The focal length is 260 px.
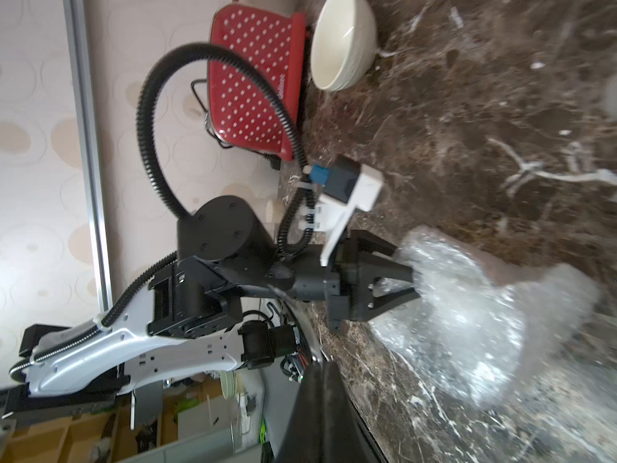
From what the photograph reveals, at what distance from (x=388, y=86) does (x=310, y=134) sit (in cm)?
23.1

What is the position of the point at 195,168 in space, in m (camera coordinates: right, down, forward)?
(-0.295, -0.155, 0.696)

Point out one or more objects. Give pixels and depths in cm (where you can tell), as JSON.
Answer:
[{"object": "plain cream bowl", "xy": [342, 44]}, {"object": "red toaster", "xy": [244, 108], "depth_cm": 54.4}]

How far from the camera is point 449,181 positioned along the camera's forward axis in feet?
0.88

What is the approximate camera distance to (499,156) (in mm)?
222

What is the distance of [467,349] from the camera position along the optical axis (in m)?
0.19

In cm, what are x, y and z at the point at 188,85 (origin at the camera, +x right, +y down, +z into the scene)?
(-28.4, -32.5, 63.1)

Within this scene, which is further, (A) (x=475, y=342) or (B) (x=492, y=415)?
(B) (x=492, y=415)

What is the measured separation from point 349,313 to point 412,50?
29.7cm

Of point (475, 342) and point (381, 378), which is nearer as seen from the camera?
point (475, 342)

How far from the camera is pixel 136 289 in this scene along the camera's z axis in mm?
298

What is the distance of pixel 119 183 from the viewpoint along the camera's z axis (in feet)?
2.10

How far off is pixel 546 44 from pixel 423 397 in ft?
1.13

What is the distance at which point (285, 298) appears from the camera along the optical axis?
275 millimetres

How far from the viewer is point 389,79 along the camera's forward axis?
0.34 metres

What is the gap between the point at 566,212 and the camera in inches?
7.20

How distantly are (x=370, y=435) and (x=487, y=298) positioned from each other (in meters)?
0.34

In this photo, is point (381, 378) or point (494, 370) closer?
point (494, 370)
